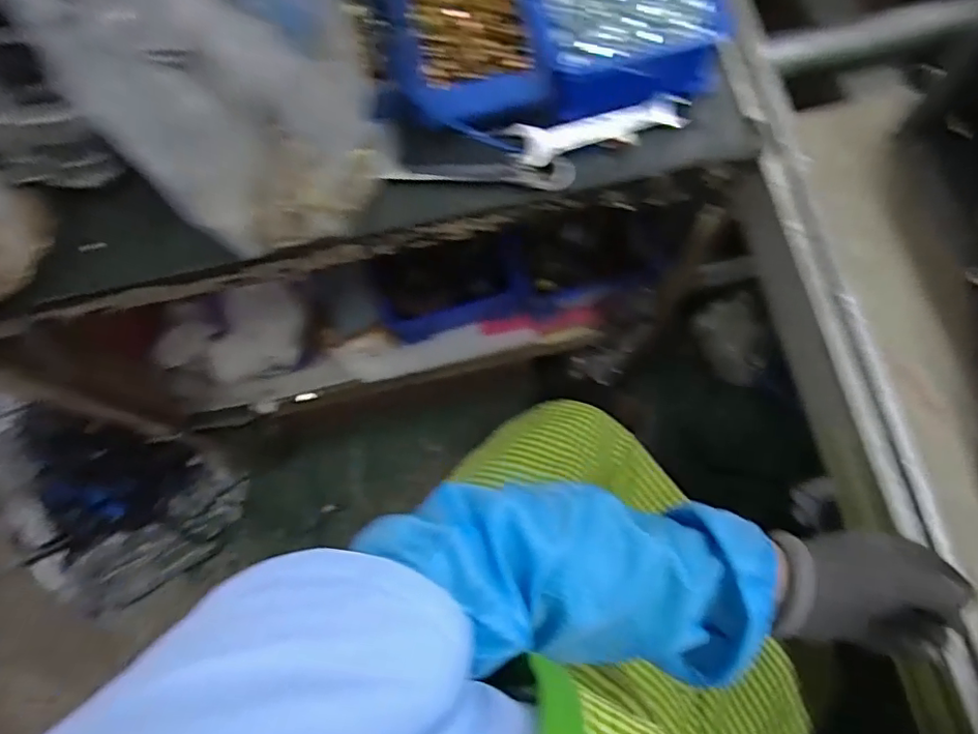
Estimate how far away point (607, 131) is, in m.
0.509
